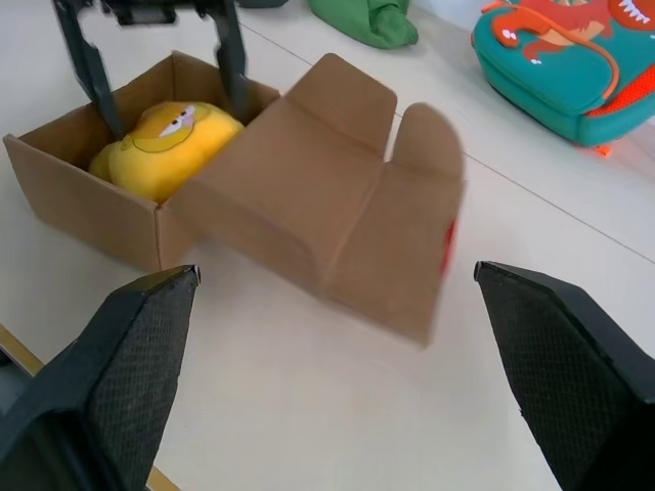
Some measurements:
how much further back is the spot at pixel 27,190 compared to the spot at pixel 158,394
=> around 15.1 centimetres
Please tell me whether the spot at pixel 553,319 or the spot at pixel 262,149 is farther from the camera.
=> the spot at pixel 262,149
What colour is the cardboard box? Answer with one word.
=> Brown
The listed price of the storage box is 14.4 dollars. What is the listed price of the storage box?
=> 14.4 dollars
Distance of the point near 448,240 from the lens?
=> around 24.7 centimetres
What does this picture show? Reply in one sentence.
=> A robot gripper reaches into an open cardboard box holding a soft yellow object on a white table, with a teal bag and a green item nearby and another gripper's jaws in the foreground.
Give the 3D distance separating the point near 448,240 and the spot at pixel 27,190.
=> around 25.0 centimetres
